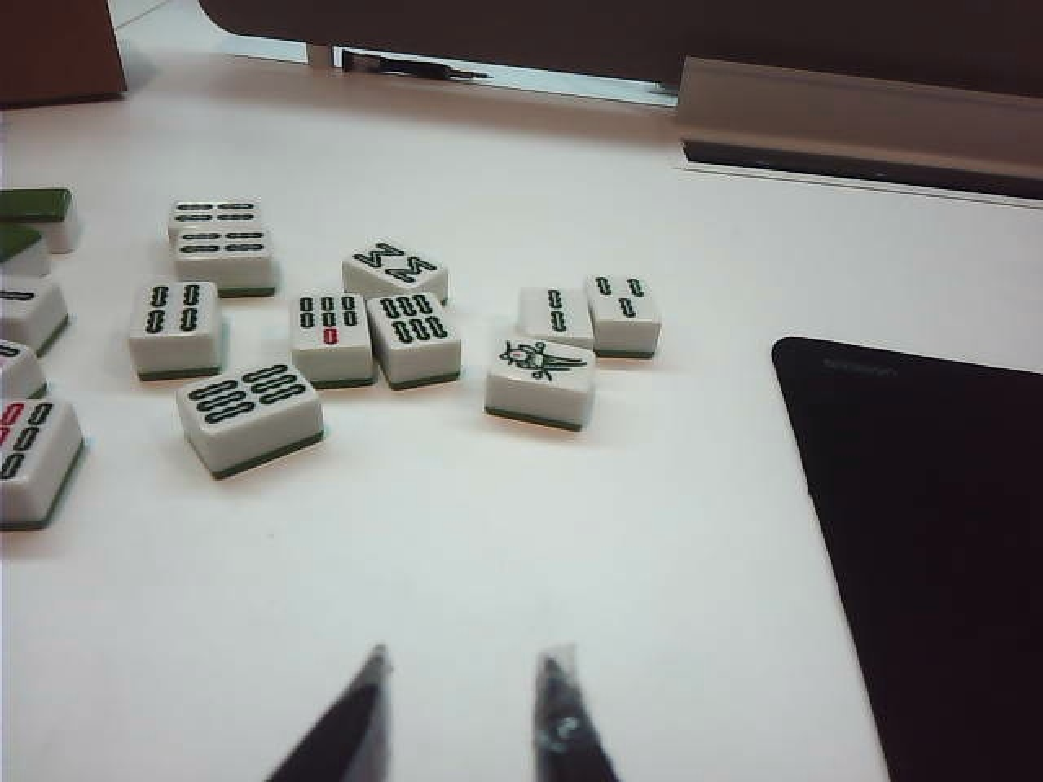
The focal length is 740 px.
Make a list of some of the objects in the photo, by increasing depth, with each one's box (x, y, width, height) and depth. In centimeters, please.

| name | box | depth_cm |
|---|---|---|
| white mahjong tile | [0, 399, 83, 130] | 24.8 |
| white mahjong tile | [176, 363, 147, 116] | 26.7 |
| white mahjong tile | [0, 340, 46, 59] | 28.4 |
| white mahjong tile | [129, 282, 94, 98] | 30.7 |
| white mahjong tile | [486, 336, 110, 94] | 30.7 |
| white mahjong tile | [290, 292, 85, 96] | 31.0 |
| white mahjong tile | [0, 275, 68, 80] | 31.0 |
| black tablet | [772, 337, 271, 445] | 31.3 |
| white mahjong tile | [367, 292, 94, 97] | 31.9 |
| white mahjong tile | [517, 288, 76, 61] | 34.8 |
| white mahjong tile | [0, 223, 51, 54] | 35.3 |
| white mahjong tile | [585, 275, 75, 83] | 35.5 |
| white mahjong tile | [173, 226, 104, 71] | 36.0 |
| white mahjong tile | [342, 241, 106, 62] | 36.4 |
| white mahjong tile | [0, 187, 81, 67] | 37.7 |
| white mahjong tile | [168, 199, 94, 44] | 39.3 |
| dark brown box | [0, 0, 127, 108] | 52.7 |
| black pen | [342, 49, 149, 31] | 69.0 |

